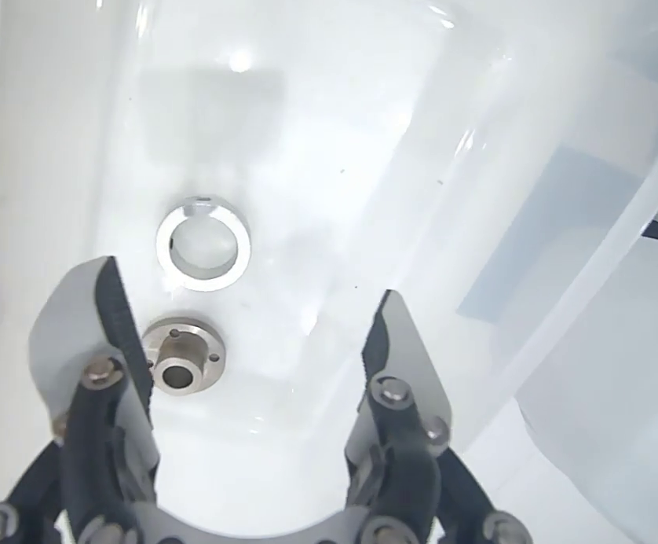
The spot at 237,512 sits 309 millimetres from the camera.
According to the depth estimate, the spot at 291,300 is 229 millimetres from the camera.
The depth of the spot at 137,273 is 201 millimetres.
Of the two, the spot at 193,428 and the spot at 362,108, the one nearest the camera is the spot at 362,108.
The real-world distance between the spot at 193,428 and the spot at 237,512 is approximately 113 millimetres.
